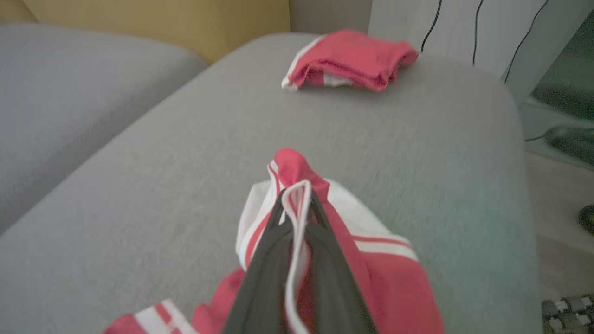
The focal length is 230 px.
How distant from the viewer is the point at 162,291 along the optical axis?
0.16 metres

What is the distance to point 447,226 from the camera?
195 millimetres

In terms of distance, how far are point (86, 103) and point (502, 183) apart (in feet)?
2.03

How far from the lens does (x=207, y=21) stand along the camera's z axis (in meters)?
0.51

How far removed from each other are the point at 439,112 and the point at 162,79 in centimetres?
51.0

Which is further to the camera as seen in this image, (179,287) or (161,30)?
(161,30)

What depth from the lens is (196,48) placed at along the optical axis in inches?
21.92

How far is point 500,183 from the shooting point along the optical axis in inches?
8.91

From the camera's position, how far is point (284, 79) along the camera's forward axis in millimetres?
303

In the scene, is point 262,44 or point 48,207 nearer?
point 48,207

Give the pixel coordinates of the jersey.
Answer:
[371,260]

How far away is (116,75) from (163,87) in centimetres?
8.3

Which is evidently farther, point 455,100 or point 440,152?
point 455,100

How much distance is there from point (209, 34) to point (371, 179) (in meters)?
0.54

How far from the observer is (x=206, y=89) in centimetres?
32.7

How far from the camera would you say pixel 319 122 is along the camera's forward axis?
0.26 metres

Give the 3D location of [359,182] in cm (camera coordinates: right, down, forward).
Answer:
(5.9, 0.5, 21.5)

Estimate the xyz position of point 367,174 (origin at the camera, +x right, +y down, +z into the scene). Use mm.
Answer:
(69, -3, 220)
